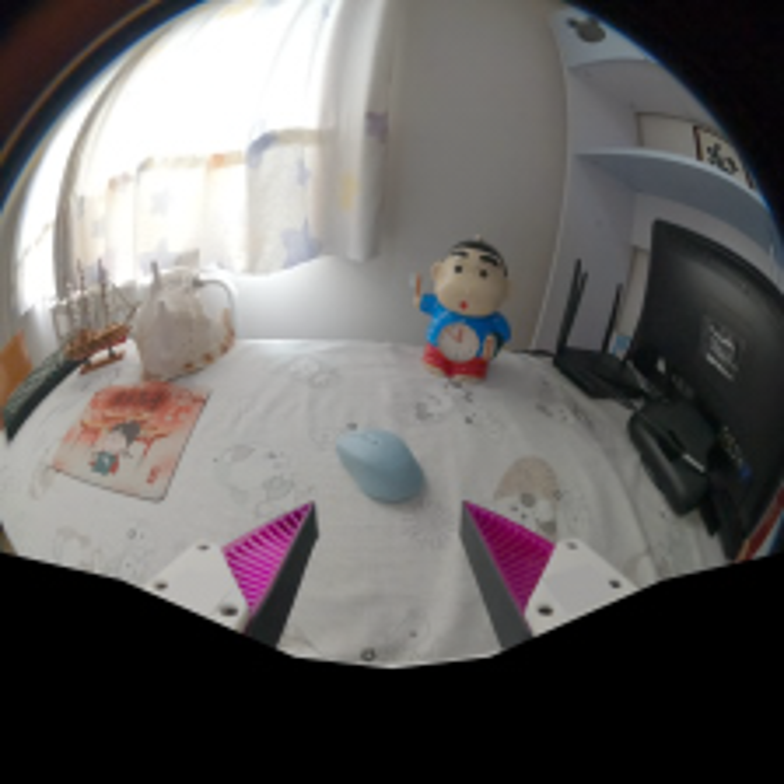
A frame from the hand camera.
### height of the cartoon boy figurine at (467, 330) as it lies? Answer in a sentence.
It stands 20.2cm high.

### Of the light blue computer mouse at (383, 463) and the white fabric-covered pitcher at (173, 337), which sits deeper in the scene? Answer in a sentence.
The white fabric-covered pitcher lies farther out.

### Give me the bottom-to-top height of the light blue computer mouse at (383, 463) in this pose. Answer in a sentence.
It stands 3.8cm high.

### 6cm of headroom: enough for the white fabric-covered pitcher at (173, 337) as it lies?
Nope

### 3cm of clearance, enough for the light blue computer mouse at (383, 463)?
Nope

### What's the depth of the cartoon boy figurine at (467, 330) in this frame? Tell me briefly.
Around 43.9cm.

